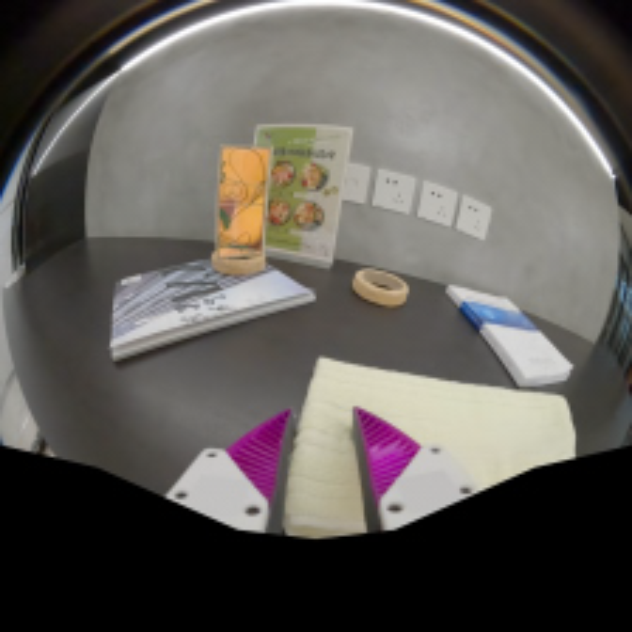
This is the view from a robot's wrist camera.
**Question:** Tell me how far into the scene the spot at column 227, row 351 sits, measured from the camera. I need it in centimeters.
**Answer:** 26.2 cm

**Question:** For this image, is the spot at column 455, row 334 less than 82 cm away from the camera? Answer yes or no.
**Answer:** yes

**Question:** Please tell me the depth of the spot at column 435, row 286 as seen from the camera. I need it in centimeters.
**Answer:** 53.7 cm

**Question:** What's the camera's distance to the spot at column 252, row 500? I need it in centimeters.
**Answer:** 6.6 cm

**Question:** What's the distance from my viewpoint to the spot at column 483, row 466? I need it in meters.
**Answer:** 0.139 m

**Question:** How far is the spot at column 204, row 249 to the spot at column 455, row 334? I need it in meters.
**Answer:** 0.574 m

